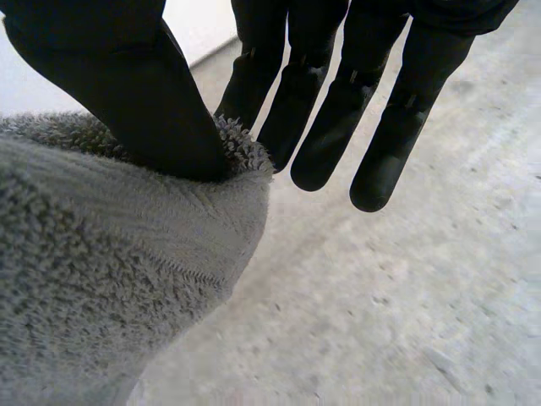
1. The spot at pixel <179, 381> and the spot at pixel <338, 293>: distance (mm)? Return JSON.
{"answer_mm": 308}
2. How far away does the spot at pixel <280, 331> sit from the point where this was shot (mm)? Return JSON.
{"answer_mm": 567}
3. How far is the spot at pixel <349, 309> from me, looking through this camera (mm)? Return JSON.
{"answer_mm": 559}
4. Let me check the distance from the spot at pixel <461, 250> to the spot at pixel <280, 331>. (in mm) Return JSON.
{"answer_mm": 339}
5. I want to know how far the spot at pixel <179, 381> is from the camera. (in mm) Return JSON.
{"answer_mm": 561}
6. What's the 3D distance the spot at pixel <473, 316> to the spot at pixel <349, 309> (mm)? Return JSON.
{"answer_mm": 191}
